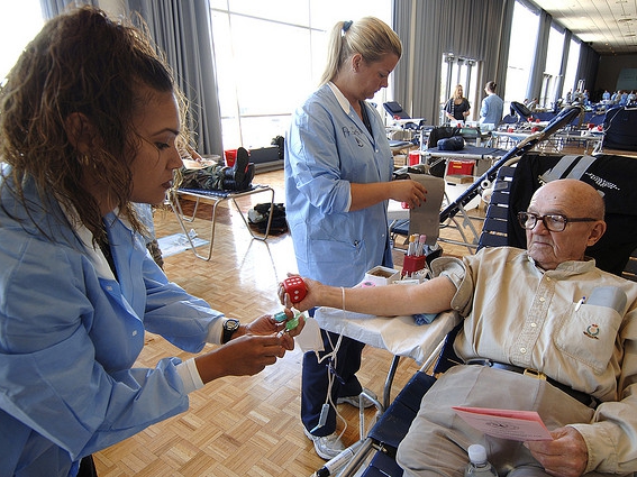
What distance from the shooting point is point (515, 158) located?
2.22 m

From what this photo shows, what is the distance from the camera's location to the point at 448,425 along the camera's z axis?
993 mm

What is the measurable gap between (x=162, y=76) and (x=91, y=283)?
0.35m

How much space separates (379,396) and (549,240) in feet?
3.56

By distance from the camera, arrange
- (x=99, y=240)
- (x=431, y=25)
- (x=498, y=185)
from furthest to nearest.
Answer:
(x=431, y=25) → (x=498, y=185) → (x=99, y=240)

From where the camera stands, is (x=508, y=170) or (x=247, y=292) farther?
(x=247, y=292)

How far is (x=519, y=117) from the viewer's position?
7.82m

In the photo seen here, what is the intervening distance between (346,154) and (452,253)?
2.44 meters

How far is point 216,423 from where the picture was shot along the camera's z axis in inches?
68.9

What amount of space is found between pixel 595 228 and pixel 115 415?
1290 mm

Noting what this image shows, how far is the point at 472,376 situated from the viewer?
1.05 m

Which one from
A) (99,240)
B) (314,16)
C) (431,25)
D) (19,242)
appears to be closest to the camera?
(19,242)

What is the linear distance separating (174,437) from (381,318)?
110cm

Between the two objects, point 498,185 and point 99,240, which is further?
point 498,185

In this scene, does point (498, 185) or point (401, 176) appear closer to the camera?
point (401, 176)

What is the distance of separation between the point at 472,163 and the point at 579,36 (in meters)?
18.7

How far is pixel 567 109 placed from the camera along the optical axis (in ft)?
6.51

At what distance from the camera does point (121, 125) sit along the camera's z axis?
25.1 inches

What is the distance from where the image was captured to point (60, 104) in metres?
0.58

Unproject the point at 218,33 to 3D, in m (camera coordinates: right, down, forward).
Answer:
(-1.47, -3.04, 6.18)

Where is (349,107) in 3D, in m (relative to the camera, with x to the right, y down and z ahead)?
(0.11, -0.44, 1.39)

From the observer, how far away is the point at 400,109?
7.65 meters

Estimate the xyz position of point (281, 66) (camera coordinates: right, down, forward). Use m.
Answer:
(-0.65, -3.05, 7.38)
